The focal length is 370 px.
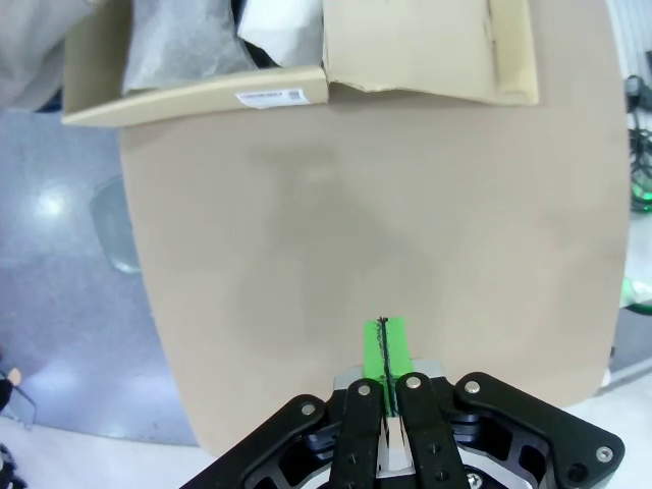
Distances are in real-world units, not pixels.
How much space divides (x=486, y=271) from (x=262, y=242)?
245 millimetres

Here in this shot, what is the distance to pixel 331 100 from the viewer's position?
0.339 m

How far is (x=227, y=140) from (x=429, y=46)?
209 mm

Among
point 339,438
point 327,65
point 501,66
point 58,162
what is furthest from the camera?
point 58,162

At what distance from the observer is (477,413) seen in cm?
9.5

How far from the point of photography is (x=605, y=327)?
0.406 m

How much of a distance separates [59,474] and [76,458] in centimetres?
37.0

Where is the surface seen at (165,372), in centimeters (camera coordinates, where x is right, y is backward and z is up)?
(-70.9, -145.5, -53.3)

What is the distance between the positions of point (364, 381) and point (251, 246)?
0.280 metres

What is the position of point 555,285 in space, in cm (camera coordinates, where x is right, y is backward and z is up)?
(27.7, -38.9, -4.3)

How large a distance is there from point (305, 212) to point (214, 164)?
10.4 centimetres

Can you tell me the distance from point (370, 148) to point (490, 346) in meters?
0.273

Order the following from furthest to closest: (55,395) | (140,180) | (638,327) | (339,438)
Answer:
(55,395) → (638,327) → (140,180) → (339,438)

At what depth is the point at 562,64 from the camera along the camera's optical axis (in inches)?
12.66

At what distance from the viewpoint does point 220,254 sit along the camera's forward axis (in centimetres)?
37.8

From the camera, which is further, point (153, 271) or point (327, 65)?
point (153, 271)

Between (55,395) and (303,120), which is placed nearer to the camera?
(303,120)

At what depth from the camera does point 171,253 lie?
0.377 metres

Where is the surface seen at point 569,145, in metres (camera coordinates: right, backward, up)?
(0.276, -0.346, 0.120)

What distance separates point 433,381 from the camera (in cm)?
11.2

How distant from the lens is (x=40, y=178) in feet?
4.053

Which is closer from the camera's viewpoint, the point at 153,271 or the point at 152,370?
the point at 153,271

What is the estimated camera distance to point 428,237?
14.73 inches
